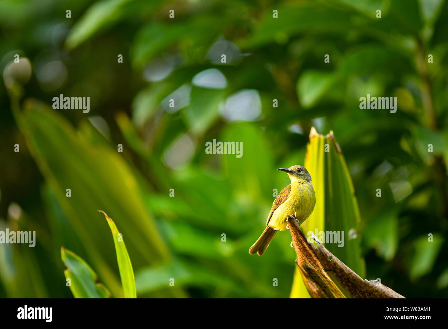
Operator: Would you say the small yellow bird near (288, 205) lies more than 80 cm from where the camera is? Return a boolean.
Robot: False
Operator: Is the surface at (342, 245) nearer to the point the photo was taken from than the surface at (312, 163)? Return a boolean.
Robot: False
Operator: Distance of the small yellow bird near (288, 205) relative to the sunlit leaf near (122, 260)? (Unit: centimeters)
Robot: ~20.1 cm.
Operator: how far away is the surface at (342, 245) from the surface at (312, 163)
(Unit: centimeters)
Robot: ~14.5 cm.
